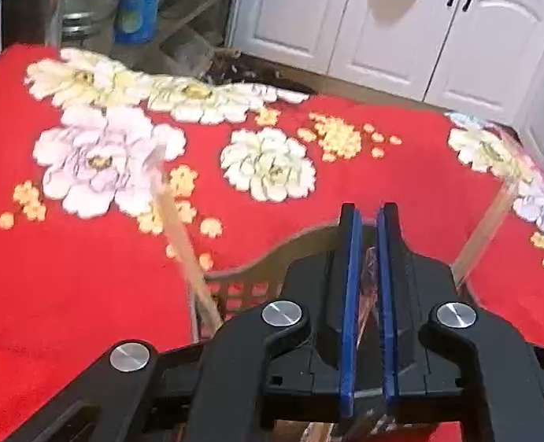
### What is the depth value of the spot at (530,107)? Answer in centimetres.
about 171.0 centimetres

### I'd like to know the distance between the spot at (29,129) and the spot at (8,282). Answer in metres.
about 0.197 metres

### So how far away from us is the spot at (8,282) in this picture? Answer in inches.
about 14.4 inches

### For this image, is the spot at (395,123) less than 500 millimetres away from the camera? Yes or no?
no

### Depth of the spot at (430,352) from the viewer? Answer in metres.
about 0.077 metres

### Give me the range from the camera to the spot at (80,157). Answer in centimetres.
about 48.6 centimetres

